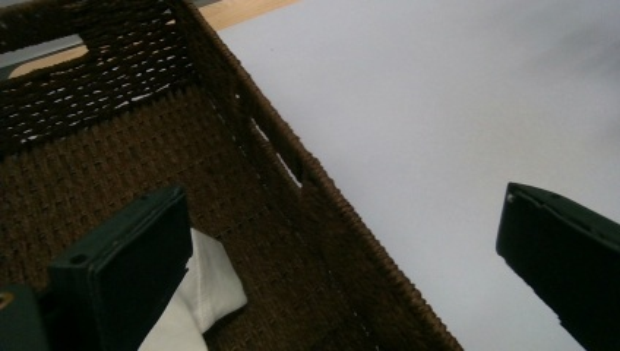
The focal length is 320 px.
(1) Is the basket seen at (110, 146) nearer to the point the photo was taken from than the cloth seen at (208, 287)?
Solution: No
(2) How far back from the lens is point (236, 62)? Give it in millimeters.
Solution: 205 millimeters
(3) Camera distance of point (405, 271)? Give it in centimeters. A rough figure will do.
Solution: 25 centimeters
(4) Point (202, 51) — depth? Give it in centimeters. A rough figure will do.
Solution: 26 centimeters
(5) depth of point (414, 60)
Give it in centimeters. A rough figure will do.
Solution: 39 centimeters
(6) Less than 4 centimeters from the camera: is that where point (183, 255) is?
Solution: No
